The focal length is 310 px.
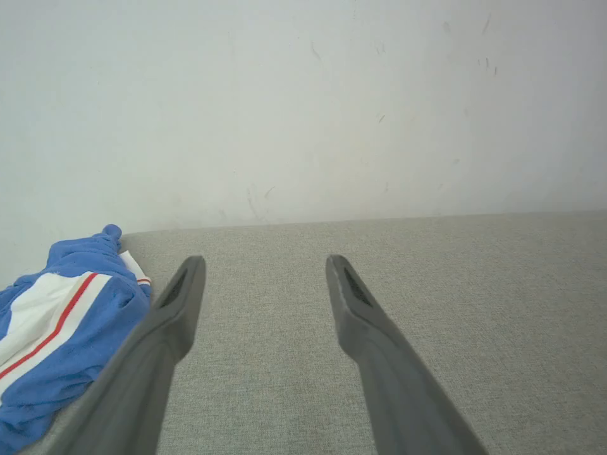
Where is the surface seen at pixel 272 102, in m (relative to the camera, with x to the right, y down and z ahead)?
(-0.051, -0.205, 0.507)

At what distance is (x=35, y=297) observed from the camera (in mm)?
241

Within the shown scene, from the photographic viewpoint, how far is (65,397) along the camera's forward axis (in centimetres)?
21.9

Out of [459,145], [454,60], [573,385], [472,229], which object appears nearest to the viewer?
[573,385]

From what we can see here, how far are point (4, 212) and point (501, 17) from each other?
0.93 meters

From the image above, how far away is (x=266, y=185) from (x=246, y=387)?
1.321 feet

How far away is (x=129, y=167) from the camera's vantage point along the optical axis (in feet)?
1.76

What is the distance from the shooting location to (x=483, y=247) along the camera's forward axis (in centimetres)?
40.3

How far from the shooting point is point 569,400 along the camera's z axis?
23.2 cm

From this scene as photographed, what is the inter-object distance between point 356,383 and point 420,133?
458 mm

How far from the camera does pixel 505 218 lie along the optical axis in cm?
48.3

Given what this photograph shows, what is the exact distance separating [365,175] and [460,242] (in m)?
0.23

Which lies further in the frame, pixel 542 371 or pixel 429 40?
pixel 429 40

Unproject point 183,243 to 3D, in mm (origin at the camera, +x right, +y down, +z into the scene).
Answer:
(-167, 23, 424)

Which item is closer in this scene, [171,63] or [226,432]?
[226,432]

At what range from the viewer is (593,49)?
20.27 inches

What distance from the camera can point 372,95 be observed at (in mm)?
519

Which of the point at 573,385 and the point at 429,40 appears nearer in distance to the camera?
the point at 573,385

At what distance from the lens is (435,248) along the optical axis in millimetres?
399

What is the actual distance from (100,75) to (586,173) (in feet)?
2.95

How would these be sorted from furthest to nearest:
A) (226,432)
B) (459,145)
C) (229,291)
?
(459,145), (229,291), (226,432)

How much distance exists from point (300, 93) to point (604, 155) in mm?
598

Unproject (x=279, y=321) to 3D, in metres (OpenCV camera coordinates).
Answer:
(-0.023, 0.087, 0.291)
